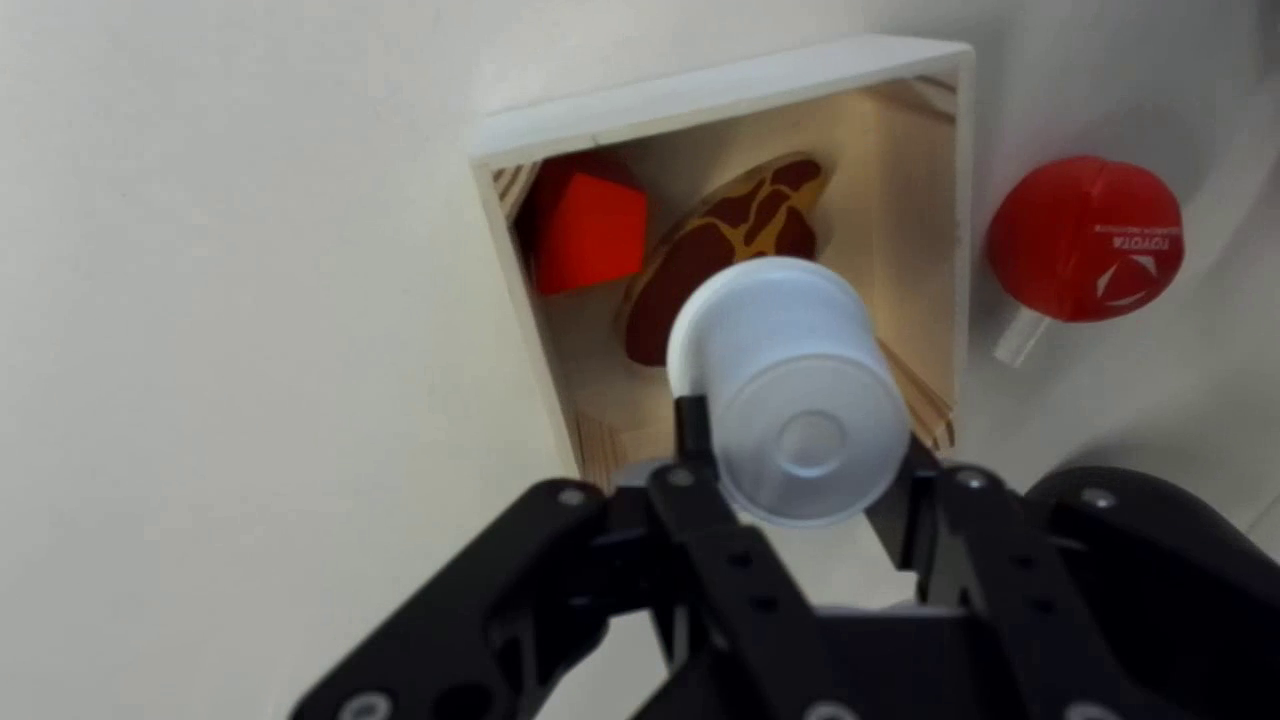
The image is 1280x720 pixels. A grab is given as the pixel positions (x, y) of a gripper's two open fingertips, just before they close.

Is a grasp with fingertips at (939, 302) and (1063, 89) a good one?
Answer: No

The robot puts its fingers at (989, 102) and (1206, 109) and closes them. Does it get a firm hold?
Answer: No

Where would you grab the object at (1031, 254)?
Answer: [[1005, 328], [1136, 128]]

